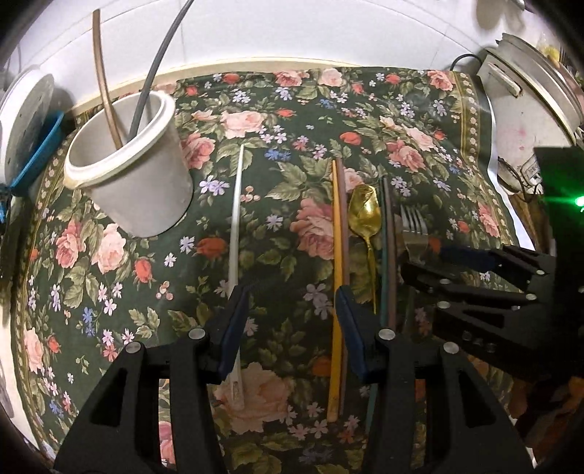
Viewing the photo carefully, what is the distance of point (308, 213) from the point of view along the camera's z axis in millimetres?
195

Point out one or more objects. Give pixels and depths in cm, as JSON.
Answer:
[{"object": "white chopstick", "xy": [235, 219], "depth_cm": 18.0}, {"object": "gold spoon", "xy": [365, 215], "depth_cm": 19.0}, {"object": "floral cloth", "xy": [292, 109], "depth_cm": 26.3}, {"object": "white cup", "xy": [138, 175], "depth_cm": 11.0}]

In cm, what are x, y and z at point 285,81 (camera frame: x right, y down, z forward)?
(-1.0, -24.0, 29.0)

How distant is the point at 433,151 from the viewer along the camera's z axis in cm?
27.7

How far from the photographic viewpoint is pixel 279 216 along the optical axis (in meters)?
0.190

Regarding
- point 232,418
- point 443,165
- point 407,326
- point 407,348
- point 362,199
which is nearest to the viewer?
point 407,348

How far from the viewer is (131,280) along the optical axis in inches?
5.81

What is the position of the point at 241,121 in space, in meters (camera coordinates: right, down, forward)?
(-0.061, -0.136, 0.240)

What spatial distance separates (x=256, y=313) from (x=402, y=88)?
38.1 centimetres

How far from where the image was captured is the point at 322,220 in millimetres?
194

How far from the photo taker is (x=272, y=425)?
11.6 centimetres

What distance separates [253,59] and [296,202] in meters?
0.257

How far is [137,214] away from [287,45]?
1.052 ft

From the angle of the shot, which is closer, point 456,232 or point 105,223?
point 105,223

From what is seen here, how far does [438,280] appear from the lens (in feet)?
0.421

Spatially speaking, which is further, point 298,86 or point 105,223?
point 298,86

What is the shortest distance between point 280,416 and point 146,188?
0.182 m

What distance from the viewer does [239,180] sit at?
199 millimetres
